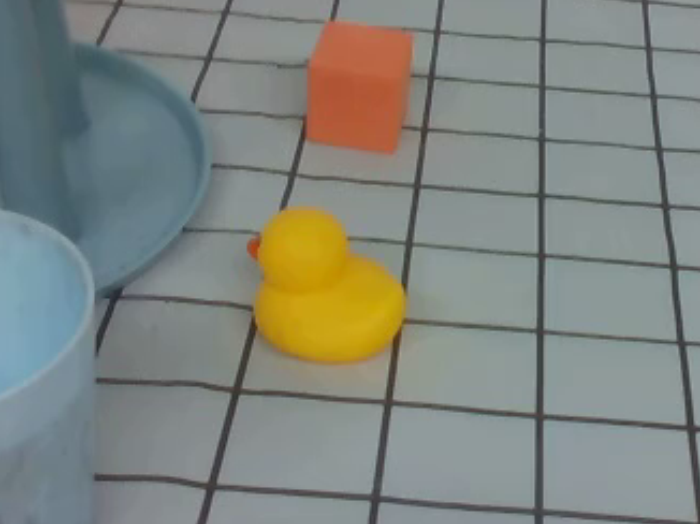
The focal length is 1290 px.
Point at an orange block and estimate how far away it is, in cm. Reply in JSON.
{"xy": [363, 63], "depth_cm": 45.4}
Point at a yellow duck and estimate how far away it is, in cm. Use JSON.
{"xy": [329, 306], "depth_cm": 38.5}
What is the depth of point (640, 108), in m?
0.507
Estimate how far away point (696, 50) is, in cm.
54.3
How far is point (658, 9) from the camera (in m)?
0.566
